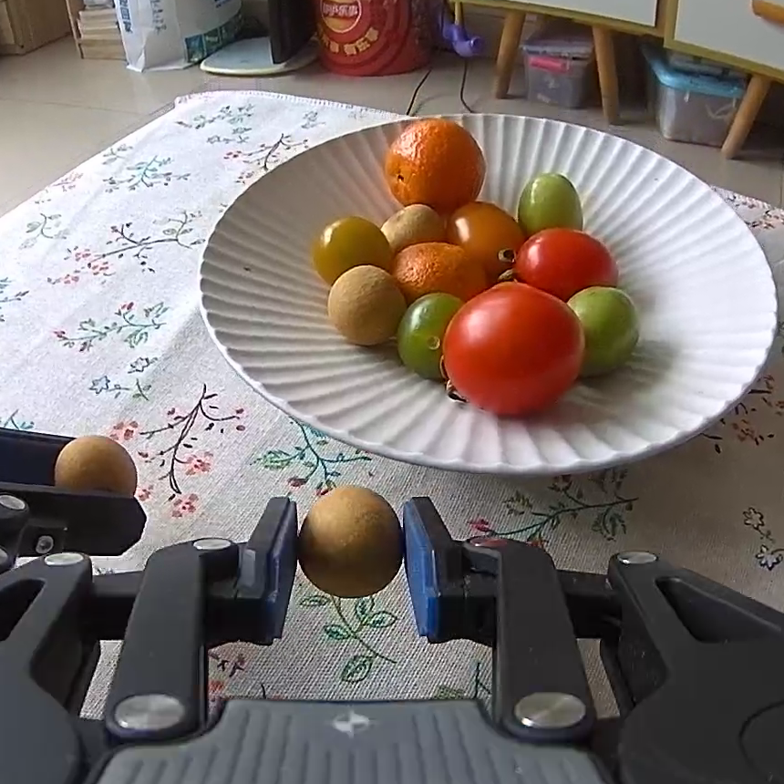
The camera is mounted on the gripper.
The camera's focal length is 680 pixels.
In image coordinates, must the orange located at <432, 162> move up or down to reach the tan round fruit located at <351, 541>? Down.
What horizontal direction, left or right, takes the white ribbed plate located at <696, 273> to the tan round fruit located at <351, 541> in this picture? Left.
Is the orange located at <432, 162> narrow enough for gripper fingers that max out at 70 mm? Yep.
